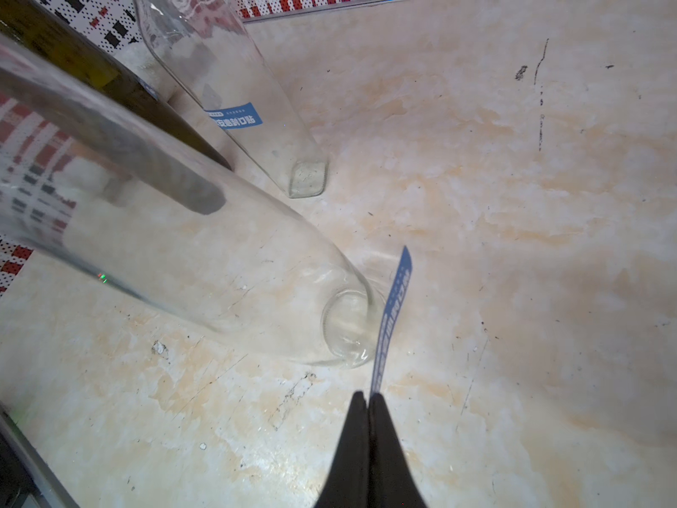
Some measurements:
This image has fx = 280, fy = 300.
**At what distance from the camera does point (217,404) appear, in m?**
0.302

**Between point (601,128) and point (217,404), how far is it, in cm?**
45.0

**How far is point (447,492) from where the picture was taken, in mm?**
203

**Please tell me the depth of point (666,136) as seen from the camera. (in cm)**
22.3

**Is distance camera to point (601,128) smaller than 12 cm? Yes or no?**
No

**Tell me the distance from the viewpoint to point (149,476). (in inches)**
11.9

